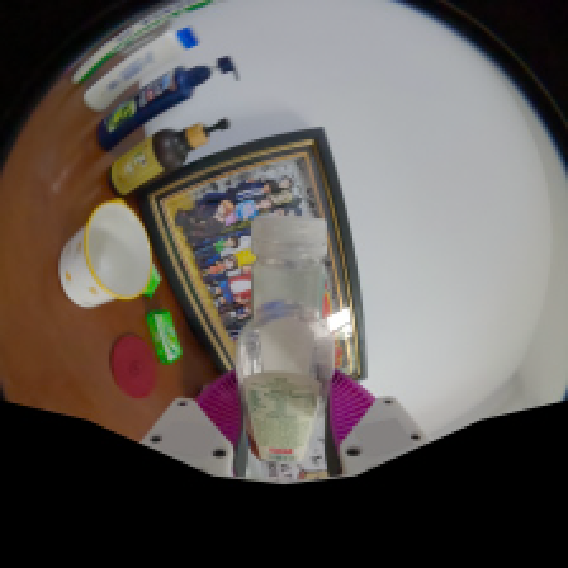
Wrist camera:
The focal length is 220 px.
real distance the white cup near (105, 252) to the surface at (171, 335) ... 17 cm.
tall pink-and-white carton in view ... No.
